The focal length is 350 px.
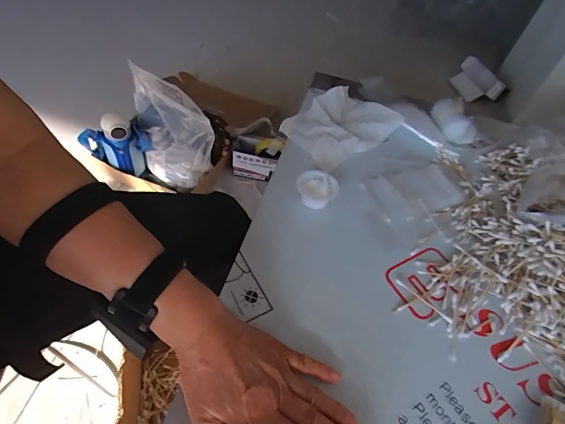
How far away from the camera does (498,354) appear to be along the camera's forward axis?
359 millimetres

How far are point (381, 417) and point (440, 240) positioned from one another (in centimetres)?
23.0

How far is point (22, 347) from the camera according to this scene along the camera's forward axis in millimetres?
335

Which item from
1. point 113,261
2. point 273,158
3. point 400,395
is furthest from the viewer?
point 273,158

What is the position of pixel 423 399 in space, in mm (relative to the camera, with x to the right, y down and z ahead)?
(136, 181, 330)

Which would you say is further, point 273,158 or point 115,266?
point 273,158

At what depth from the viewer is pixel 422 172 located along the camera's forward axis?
51.6 cm

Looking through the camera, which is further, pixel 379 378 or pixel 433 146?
pixel 433 146

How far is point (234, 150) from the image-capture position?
3.449 ft

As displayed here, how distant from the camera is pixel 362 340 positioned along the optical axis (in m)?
0.362

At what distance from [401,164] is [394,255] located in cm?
17.2

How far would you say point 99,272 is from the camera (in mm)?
280

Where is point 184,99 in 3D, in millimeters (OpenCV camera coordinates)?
(-232, -268, 845)

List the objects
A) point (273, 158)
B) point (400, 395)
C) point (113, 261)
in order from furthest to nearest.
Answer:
1. point (273, 158)
2. point (400, 395)
3. point (113, 261)

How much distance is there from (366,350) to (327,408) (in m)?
0.075

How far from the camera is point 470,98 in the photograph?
1.586m

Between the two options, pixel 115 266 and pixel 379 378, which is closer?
pixel 115 266

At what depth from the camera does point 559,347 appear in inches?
14.04

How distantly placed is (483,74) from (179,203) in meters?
1.641

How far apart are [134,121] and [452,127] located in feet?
2.567

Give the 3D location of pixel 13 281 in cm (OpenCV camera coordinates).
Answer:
(-23.1, 6.0, 31.3)

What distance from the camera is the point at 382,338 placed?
0.365 metres

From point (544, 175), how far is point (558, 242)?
13.0 cm
